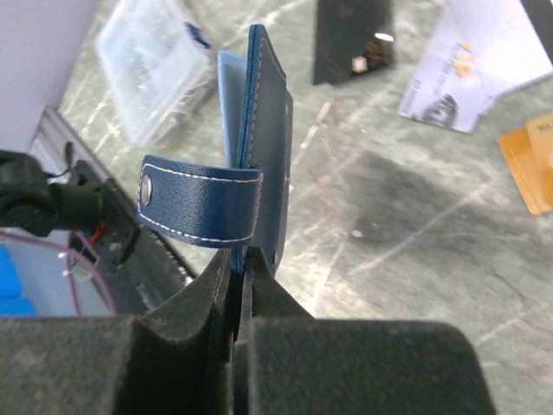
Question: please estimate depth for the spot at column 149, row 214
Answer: around 0.107 metres

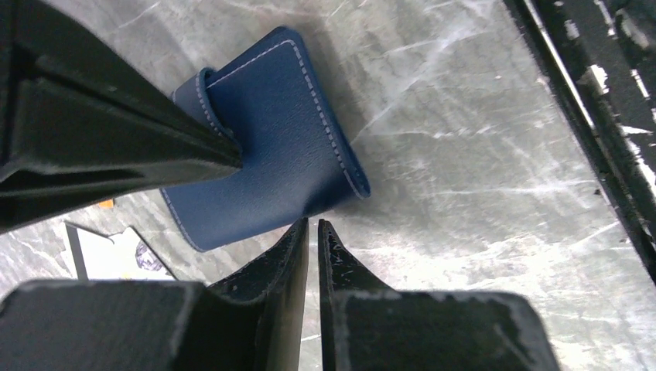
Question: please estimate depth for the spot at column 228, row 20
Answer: around 0.149 metres

